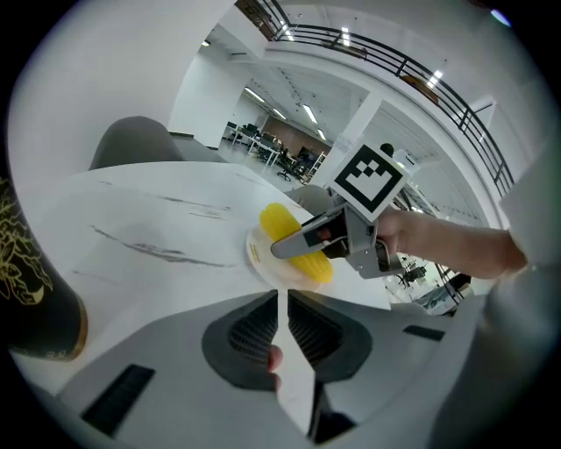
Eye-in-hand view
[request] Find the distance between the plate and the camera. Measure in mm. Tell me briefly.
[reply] Around 192 millimetres.
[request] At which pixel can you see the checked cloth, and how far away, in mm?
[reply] I can't answer that: there isn't a checked cloth in the photo.
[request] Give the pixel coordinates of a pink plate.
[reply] No pink plate in view, so I can't say.
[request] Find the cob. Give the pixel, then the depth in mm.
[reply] column 282, row 225, 190 millimetres
